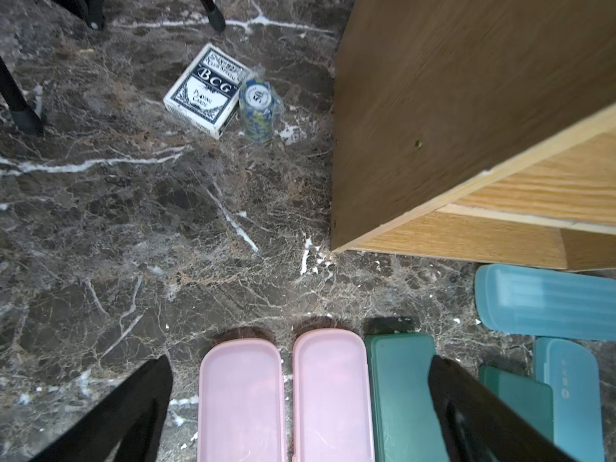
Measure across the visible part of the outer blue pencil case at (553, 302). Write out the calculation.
Physical size ≈ 7.4 cm
Endpoints: (550, 336), (557, 271)
Apparent size = √((557 − 550)² + (336 − 271)²) = 65 px
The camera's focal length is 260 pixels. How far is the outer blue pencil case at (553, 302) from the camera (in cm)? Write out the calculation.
Distance = focal length × physical size ÷ apparent size = 260 × 7.4 ÷ 65 = 29.6 cm
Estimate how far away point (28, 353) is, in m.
0.23
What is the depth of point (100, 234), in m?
0.26
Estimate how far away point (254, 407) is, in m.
0.23
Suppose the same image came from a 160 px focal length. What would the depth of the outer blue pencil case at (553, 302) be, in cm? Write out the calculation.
Distance = focal length × physical size ÷ apparent size = 160 × 7.4 ÷ 65 = 18.2 cm
